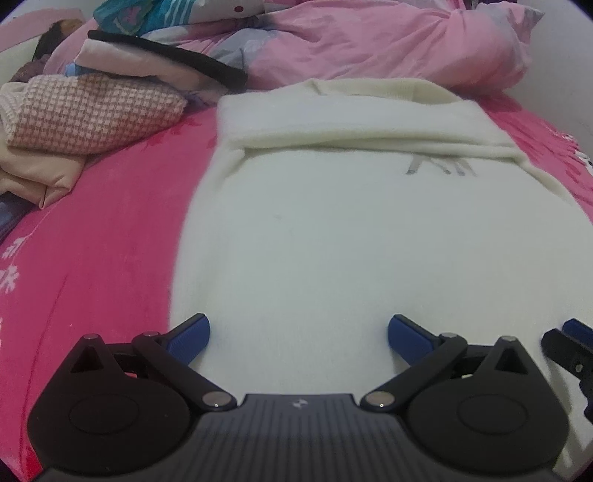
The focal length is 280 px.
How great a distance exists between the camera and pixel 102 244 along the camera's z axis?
0.650 feet

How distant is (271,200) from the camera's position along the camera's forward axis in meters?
0.212

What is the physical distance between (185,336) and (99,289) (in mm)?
118

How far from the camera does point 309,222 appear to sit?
195 millimetres

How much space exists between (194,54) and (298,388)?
0.475 m

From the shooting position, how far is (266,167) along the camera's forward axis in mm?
245

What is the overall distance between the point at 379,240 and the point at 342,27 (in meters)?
0.497

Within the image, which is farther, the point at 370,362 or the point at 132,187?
the point at 132,187

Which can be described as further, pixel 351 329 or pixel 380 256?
pixel 380 256

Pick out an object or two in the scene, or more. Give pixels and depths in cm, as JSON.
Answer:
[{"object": "cream sweater", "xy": [351, 237], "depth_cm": 18.7}, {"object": "pink bedsheet", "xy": [93, 259], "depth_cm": 18.6}]

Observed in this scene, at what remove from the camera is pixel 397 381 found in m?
0.066

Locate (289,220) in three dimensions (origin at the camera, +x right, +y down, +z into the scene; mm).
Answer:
(-6, -24, 197)

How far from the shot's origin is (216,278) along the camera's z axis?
16.1cm

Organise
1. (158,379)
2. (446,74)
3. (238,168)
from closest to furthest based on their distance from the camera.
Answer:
1. (158,379)
2. (238,168)
3. (446,74)

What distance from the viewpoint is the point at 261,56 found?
430mm

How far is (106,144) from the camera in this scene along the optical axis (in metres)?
0.316

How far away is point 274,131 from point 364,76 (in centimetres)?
26.8

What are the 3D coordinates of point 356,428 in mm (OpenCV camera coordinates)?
(13, 38, 50)
